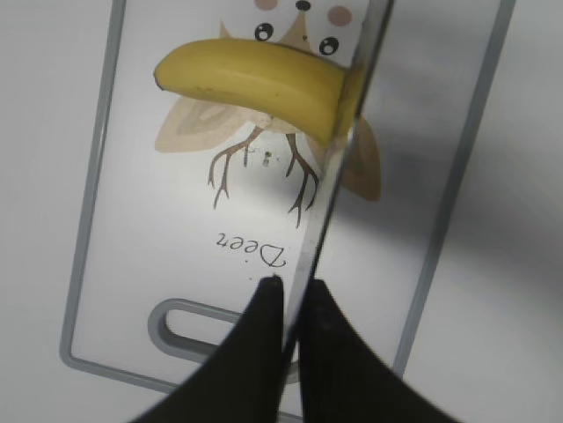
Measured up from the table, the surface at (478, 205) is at 0.0 cm.
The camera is 26.2 cm above the table.
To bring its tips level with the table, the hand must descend 15.1 cm.
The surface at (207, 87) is 3.1 cm above the table.
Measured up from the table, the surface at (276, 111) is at 2.9 cm.
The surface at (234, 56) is 3.4 cm above the table.
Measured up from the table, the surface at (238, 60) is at 3.4 cm.
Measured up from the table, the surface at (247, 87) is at 3.4 cm.
